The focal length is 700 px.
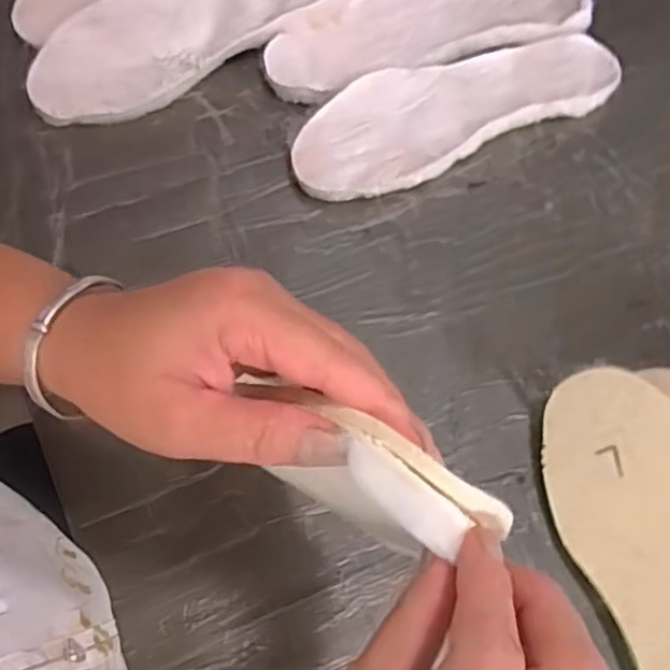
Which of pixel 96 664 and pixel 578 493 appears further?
pixel 578 493

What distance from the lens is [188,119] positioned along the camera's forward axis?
1.977ft

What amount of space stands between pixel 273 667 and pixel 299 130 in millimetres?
406

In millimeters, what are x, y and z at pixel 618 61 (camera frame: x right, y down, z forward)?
(228, -214, 656)

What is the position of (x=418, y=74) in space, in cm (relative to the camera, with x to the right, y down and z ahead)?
(6.3, -20.2, 62.7)

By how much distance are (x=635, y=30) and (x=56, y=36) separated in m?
0.483

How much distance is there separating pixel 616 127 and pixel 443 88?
0.143m

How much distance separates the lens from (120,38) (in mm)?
605

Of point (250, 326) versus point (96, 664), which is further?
point (96, 664)

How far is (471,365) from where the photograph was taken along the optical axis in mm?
513

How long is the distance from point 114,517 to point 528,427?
11.15 inches

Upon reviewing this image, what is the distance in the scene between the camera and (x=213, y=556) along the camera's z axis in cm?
42.2

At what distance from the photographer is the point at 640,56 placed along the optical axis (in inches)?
26.26

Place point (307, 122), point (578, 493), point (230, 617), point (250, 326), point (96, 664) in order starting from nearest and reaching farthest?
point (250, 326)
point (96, 664)
point (230, 617)
point (578, 493)
point (307, 122)

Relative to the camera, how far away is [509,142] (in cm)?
61.7

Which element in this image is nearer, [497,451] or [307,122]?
[497,451]

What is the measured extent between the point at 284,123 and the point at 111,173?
0.147m

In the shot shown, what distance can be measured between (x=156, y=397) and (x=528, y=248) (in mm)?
401

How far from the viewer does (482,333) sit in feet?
1.725

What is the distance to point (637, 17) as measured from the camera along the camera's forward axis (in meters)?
0.691

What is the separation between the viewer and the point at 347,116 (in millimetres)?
593

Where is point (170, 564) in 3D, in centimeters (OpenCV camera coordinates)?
(-10.4, 14.5, 41.6)

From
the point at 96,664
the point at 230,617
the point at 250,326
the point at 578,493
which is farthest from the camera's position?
the point at 578,493
